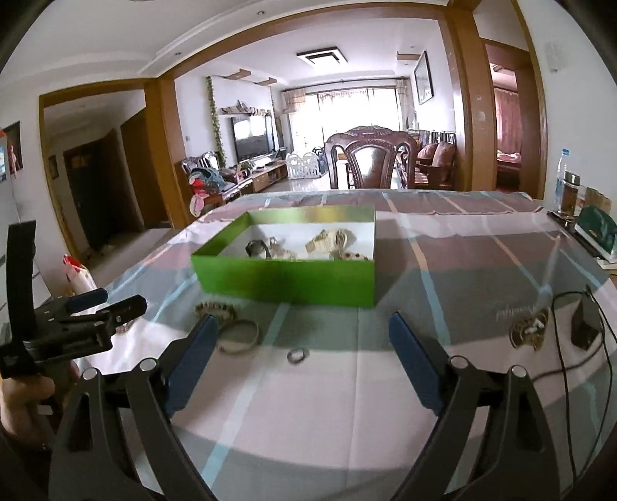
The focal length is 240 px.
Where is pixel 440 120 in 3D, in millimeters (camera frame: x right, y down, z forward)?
(1949, -1867, 2626)

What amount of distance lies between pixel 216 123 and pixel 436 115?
3594 mm

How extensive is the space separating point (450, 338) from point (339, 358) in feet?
0.435

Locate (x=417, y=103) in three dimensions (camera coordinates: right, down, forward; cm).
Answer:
(243.1, -318.4, 400.4)

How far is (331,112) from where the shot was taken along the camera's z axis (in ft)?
17.266

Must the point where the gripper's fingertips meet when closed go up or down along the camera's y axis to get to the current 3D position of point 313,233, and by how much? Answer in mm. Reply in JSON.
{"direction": "up", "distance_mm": 72}

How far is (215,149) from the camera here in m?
3.638

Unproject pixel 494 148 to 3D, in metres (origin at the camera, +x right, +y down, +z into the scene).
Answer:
(1.740, -0.941, 1.500)

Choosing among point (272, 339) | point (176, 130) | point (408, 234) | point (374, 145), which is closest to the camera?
point (272, 339)

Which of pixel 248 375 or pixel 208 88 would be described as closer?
pixel 248 375

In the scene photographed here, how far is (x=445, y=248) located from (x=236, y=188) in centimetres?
334.9

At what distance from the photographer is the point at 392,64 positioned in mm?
3635

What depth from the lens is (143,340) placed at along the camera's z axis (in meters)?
0.279

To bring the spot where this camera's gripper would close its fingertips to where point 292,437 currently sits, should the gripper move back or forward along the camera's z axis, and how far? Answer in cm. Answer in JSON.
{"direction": "forward", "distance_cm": 3.1}

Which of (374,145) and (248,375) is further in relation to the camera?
(374,145)

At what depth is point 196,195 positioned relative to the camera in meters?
2.953

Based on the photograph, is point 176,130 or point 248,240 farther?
point 176,130

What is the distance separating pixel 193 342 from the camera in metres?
0.088

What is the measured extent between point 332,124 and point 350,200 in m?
5.621

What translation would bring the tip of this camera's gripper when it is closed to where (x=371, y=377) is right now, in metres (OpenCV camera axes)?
(0.065, 0.090, 0.078)

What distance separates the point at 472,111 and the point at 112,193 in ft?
18.264

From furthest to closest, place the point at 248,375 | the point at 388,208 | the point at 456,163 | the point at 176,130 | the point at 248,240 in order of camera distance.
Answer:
the point at 176,130 → the point at 456,163 → the point at 388,208 → the point at 248,240 → the point at 248,375

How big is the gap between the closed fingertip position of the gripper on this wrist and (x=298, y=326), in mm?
169

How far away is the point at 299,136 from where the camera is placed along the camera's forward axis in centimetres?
570.9

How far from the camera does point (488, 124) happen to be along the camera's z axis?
1.432 meters

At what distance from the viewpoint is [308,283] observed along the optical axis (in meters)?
0.299

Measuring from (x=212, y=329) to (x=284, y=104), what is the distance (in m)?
6.608
